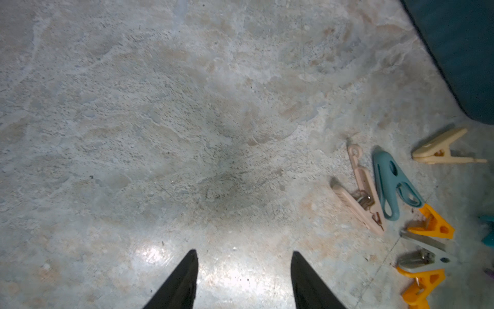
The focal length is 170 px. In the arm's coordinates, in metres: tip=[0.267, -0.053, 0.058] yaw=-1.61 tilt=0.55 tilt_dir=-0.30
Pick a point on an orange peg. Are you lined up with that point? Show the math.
Orange peg: at (436, 228)
Where the gripper would land: (234, 225)
Gap right in the image ≈ 0.192 m
Gap up in the image ≈ -0.008 m
Image right, in the arm's axes = (cos(yaw), sin(yaw)) = (cos(-1.61), sin(-1.61)) = (-0.039, -0.999)
Image up, in the arm's axes = (-sin(yaw), cos(yaw)) = (0.999, -0.039)
Move = gap right · image right + gap up · image up = 0.192 · (-0.039, -0.999) + (-0.008) · (0.999, -0.039) = (-0.015, -0.191) m
New position = tip + move = (0.267, -0.053) + (-0.015, -0.191) = (0.252, -0.244) m
Distance to move = √((-0.015)² + (-0.191)²) = 0.192 m
Lined up (within 0.02 m)? 0.192 ≥ 0.02, so no
